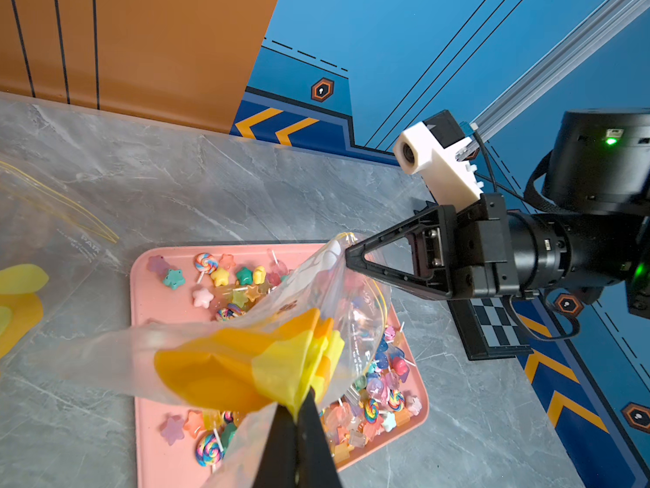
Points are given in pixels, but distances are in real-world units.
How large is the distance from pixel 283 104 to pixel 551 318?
694 millimetres

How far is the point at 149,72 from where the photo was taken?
1.276 feet

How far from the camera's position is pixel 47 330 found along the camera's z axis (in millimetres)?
250

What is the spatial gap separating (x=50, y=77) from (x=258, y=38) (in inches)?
11.01

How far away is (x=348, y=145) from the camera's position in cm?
67.7

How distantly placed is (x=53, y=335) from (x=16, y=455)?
0.087 metres

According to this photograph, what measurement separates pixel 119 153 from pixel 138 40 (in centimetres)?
13.7

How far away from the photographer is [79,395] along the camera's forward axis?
0.802 ft

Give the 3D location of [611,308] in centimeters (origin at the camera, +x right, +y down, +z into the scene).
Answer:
(53.2, 11.2, 60.4)

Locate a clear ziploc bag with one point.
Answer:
(241, 353)

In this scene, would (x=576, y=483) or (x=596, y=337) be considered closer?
(x=576, y=483)

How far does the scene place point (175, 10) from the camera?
341 mm

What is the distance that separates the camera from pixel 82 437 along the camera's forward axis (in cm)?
23.4

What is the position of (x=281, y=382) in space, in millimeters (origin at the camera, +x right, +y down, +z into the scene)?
(-14, 40, 90)

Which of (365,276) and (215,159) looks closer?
(365,276)

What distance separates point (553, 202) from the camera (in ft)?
0.798

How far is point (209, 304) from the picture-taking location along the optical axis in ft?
1.112

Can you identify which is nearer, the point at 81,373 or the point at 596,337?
the point at 81,373
